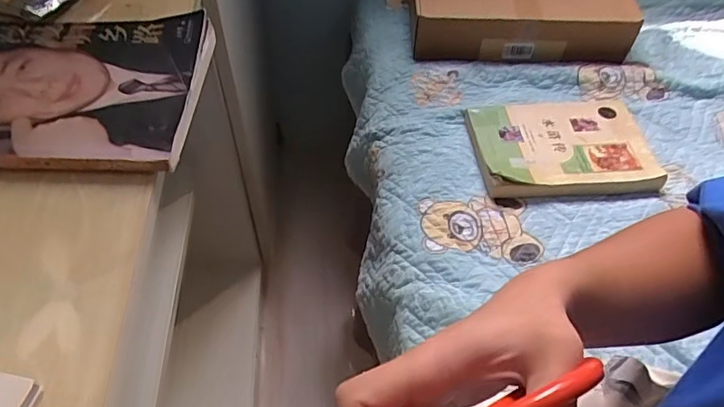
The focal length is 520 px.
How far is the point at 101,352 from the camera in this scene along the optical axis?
32.6 centimetres

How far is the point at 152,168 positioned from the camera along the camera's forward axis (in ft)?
1.361

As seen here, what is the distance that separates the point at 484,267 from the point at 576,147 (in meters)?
0.238

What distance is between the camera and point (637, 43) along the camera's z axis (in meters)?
0.892

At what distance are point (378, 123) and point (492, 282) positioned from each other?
31.2cm

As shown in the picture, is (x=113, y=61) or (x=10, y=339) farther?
(x=113, y=61)

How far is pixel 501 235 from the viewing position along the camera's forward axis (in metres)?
0.654

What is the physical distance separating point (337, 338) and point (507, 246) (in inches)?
24.18

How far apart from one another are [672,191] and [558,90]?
0.236 metres

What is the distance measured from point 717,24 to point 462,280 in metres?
0.762

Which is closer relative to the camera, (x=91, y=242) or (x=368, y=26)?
(x=91, y=242)

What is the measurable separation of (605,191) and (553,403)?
1.856ft

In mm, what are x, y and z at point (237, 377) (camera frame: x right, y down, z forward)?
(-258, 362, 1081)

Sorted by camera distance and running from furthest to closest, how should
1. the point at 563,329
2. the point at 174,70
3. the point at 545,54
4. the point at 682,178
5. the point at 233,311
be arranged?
the point at 233,311 → the point at 545,54 → the point at 682,178 → the point at 174,70 → the point at 563,329

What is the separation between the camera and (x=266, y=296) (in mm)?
1102

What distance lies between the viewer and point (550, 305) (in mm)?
265

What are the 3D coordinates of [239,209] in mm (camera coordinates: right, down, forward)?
(-225, 12, 957)

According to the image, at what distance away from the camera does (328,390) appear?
3.748 ft

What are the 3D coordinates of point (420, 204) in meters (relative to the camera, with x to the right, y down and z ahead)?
(0.077, 0.001, 0.686)

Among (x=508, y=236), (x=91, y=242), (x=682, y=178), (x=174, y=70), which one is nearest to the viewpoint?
(x=91, y=242)

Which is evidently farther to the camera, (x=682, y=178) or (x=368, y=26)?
(x=368, y=26)

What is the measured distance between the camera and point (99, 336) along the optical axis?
0.332 m

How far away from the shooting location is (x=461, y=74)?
0.843 meters
